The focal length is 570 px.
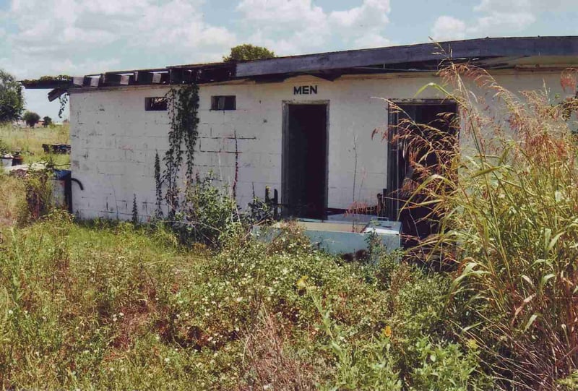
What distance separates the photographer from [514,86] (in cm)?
758

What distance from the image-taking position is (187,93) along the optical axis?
10.2 meters

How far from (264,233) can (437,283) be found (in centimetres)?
260

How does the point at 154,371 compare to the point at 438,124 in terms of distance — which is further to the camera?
the point at 438,124

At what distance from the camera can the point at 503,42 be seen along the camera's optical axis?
21.7 ft

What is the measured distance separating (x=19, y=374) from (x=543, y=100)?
14.0 ft

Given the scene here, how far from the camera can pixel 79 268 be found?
5.99 meters

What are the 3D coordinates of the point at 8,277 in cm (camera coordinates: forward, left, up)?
(554, 273, -79)

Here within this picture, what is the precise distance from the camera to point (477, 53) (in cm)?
679

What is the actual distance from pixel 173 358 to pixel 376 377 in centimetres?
188

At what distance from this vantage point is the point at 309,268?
5652 mm

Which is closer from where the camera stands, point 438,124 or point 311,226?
point 311,226

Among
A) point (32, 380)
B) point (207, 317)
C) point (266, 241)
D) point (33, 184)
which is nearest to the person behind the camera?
point (32, 380)

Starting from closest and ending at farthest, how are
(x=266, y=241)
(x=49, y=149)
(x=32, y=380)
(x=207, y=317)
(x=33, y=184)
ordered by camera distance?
1. (x=32, y=380)
2. (x=207, y=317)
3. (x=266, y=241)
4. (x=33, y=184)
5. (x=49, y=149)

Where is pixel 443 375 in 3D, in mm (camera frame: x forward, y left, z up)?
(3209, -869, -1014)

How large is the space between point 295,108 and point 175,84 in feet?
7.60

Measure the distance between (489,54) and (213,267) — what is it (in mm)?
4040

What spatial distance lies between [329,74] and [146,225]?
4219 mm

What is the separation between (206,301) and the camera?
16.5ft

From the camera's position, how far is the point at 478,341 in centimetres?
379

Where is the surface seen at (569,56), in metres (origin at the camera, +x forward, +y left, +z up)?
(6.54, -3.22, 1.60)

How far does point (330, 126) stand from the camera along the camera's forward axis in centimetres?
891

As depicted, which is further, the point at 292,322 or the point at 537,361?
the point at 292,322
